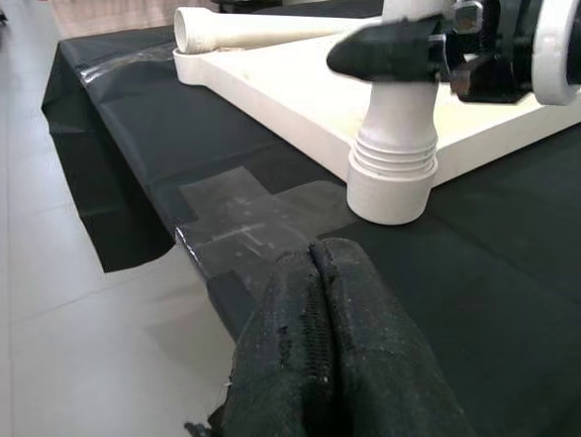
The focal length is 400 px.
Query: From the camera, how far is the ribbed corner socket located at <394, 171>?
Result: about 229 millimetres
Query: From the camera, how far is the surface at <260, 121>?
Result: about 370 millimetres
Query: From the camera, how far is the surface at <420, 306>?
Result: about 205 millimetres
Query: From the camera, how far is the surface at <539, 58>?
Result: about 149 millimetres
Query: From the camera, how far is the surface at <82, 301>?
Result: about 1065 millimetres
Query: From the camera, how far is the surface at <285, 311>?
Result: about 68 millimetres
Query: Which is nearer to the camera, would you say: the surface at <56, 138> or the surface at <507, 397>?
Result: the surface at <507, 397>
